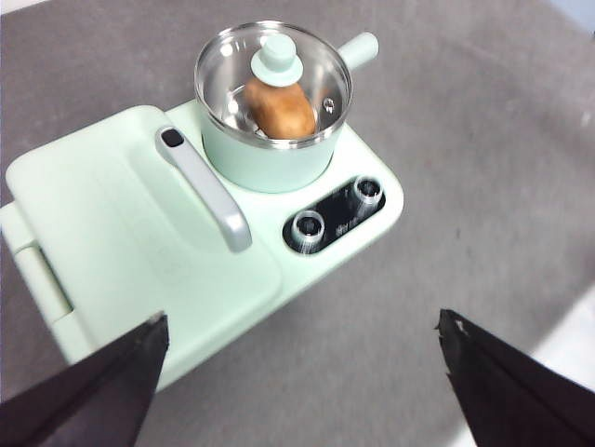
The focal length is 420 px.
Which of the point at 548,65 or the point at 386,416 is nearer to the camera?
the point at 386,416

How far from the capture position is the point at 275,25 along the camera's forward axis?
442 millimetres

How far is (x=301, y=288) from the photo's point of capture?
16.86 inches

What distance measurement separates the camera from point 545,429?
0.250ft

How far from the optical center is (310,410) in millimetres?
422

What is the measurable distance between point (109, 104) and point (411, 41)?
0.47 meters

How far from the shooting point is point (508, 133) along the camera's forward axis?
0.63 meters

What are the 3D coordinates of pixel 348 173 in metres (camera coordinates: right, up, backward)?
(0.051, 0.059, -0.491)

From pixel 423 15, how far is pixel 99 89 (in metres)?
0.53

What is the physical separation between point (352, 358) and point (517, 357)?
376 mm

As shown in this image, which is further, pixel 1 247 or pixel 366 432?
pixel 1 247

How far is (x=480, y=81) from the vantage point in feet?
2.21

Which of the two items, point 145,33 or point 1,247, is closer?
point 1,247

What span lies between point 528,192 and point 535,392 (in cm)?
58.1

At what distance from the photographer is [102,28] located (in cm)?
61.2

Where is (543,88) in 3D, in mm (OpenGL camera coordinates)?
(388, 219, -689)

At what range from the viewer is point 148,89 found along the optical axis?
1.882ft
